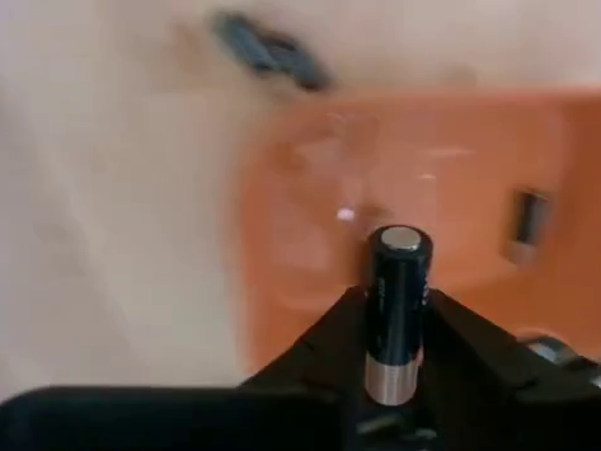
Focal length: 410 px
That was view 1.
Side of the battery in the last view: right.
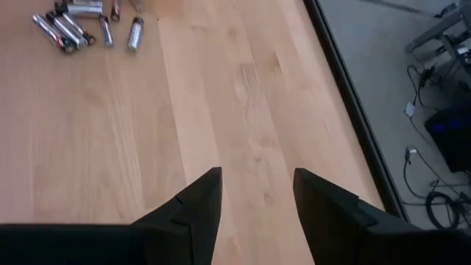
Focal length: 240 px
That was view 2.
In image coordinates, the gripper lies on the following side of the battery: right.
